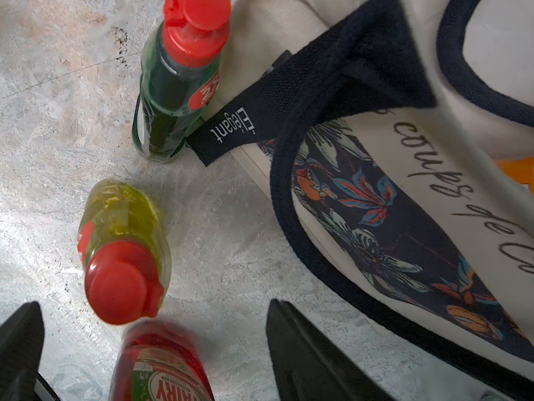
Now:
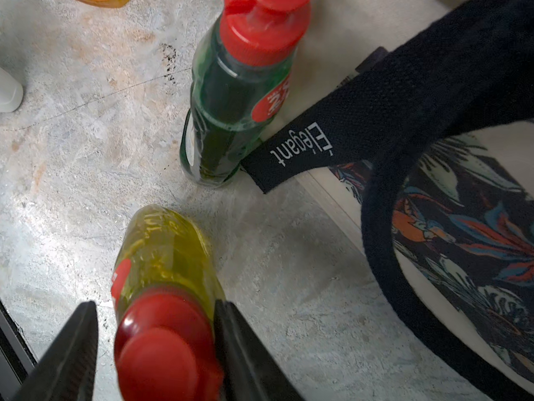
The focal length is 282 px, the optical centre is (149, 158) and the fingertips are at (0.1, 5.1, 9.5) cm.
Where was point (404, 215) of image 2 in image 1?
[307, 180]
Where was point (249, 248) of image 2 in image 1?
[193, 213]
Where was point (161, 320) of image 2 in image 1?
[120, 258]
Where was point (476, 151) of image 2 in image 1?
[346, 132]
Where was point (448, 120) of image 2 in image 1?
[317, 112]
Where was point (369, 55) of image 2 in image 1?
[280, 55]
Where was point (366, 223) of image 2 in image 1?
[273, 186]
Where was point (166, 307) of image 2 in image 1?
[123, 249]
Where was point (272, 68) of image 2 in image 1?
[203, 68]
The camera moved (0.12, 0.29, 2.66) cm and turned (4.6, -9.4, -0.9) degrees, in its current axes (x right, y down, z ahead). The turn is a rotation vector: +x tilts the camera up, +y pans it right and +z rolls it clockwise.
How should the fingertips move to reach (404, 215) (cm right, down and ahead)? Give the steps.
Match in image 1: (307, 180)
Lens distortion: small
Corrected for the turn = (307, 180) rotated by (-4.6, 9.4, 0.9) degrees = (376, 210)
Shift in x = 376 - 404 = -28 px
Pixels from centre = 376 - 149 = 227 px
Depth = (focal length * move right - pixels from centre * move ahead) / shift = (282 * 0.12 - 227 * 2.66) / (-28) = (33.84 - 603.82) / (-28) = -569.98 / (-28) = 20.4 cm
Right of the camera ~ 18.5 cm
Down from the camera ~ 3.9 cm
Offset = (right, down, depth) - fingertips = (18.5, 3.9, 20.4) - (0.1, 5.1, 9.5) = (18.4, -1.2, 10.9) cm
Between the fingers? no
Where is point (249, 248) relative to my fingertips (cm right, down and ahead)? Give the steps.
Match in image 1: (193, 213)
Lens distortion: small
Corrected for the turn = (193, 213) rotated by (-4.6, 9.4, 0.9) degrees = (242, 241)
Shift in x = 242 - 249 = -7 px, too small to triangulate
Estimated depth ~ 26.5 cm
Right of the camera ~ 9.4 cm
Down from the camera ~ 7.9 cm
Offset = (right, down, depth) - fingertips = (9.4, 7.9, 26.5) - (0.1, 5.1, 9.5) = (9.3, 2.8, 17.0) cm
Between the fingers? no
